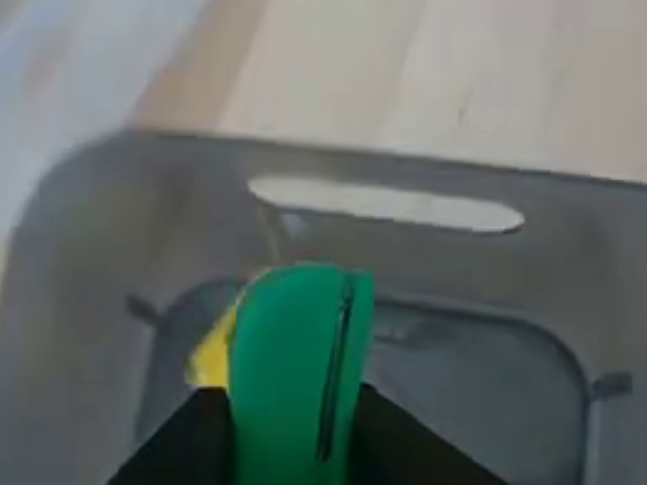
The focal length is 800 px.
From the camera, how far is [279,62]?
0.829 ft

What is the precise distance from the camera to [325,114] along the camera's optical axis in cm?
24.7

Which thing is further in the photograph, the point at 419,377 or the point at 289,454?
the point at 419,377

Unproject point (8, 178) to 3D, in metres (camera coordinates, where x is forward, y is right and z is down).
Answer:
(0.239, -0.098, -0.020)

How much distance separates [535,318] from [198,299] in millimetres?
94

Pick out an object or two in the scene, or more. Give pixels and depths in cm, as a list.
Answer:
- small green stapler (293, 412): 9.3 cm

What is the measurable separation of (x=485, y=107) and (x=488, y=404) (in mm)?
87

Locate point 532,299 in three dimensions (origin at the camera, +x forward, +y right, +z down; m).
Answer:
(0.229, 0.056, 0.016)

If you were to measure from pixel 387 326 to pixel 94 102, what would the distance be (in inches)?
4.60

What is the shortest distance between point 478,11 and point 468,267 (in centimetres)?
8.0

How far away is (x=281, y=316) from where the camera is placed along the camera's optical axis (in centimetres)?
9.5

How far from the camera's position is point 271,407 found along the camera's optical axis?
0.305 feet

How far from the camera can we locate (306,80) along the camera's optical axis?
0.823ft

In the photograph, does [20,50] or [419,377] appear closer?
[20,50]

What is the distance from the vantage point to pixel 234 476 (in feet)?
0.301

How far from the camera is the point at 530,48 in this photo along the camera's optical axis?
25.0 cm

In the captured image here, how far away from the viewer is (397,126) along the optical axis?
0.245 meters

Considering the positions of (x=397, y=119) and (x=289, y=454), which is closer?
(x=289, y=454)
